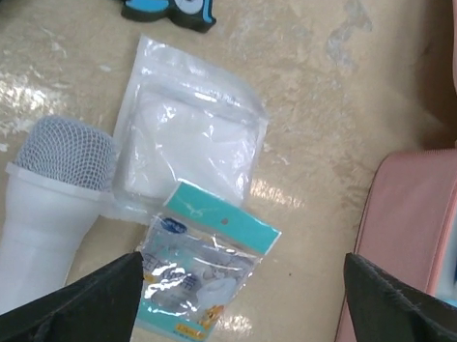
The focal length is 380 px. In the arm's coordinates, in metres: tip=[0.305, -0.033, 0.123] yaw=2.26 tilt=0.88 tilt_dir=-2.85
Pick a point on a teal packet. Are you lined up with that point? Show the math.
Teal packet: at (204, 271)
Going straight down, the gripper lands at: (182, 229)
Offset right in the picture ≈ 0.013 m
Offset up in the picture ≈ -0.026 m
Picture right, in the arm's axes = (cos(yaw), sin(yaw)) = (cos(2.26), sin(2.26)) = (-0.636, 0.772)
Picture up, in the arm's axes = (-sin(yaw), cos(yaw)) = (-0.772, -0.636)
Move = offset right * picture right + offset up * picture up = 0.013 * (-0.636, 0.772) + (-0.026) * (-0.772, -0.636) = (0.012, 0.027) m
Target = tip + move = (0.305, -0.033) + (0.012, 0.027) = (0.317, -0.006) m
Distance to move = sqrt(0.012^2 + 0.027^2) = 0.030 m
Lined up (within 0.02 m)? 0.030 >= 0.02, so no
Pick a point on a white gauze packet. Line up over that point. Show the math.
White gauze packet: at (189, 136)
Going straight down, the gripper lands at: (182, 229)
Offset right in the picture ≈ 0.004 m
Offset up in the picture ≈ 0.057 m
Picture right, in the arm's axes = (cos(yaw), sin(yaw)) = (cos(2.26), sin(2.26)) = (-0.636, 0.772)
Picture up, in the arm's axes = (-sin(yaw), cos(yaw)) = (-0.772, -0.636)
Move = offset right * picture right + offset up * picture up = 0.004 * (-0.636, 0.772) + 0.057 * (-0.772, -0.636) = (-0.047, -0.033) m
Target = tip + move = (0.305, -0.033) + (-0.047, -0.033) = (0.258, -0.066) m
Distance to move = sqrt((-0.047)^2 + (-0.033)^2) = 0.057 m
Lined up before moving (within 0.02 m)? 0.057 >= 0.02, so no
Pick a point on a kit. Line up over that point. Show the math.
Kit: at (402, 242)
Going straight down, the gripper lands at: (182, 229)
Offset right in the picture ≈ 0.148 m
Offset up in the picture ≈ -0.013 m
Picture right, in the arm's axes = (cos(yaw), sin(yaw)) = (cos(2.26), sin(2.26)) = (-0.636, 0.772)
Picture up, in the arm's axes = (-sin(yaw), cos(yaw)) = (-0.772, -0.636)
Move = offset right * picture right + offset up * picture up = 0.148 * (-0.636, 0.772) + (-0.013) * (-0.772, -0.636) = (-0.084, 0.123) m
Target = tip + move = (0.305, -0.033) + (-0.084, 0.123) = (0.221, 0.090) m
Distance to move = sqrt((-0.084)^2 + 0.123^2) = 0.149 m
Lined up before moving (within 0.02 m)? 0.149 >= 0.02, so no
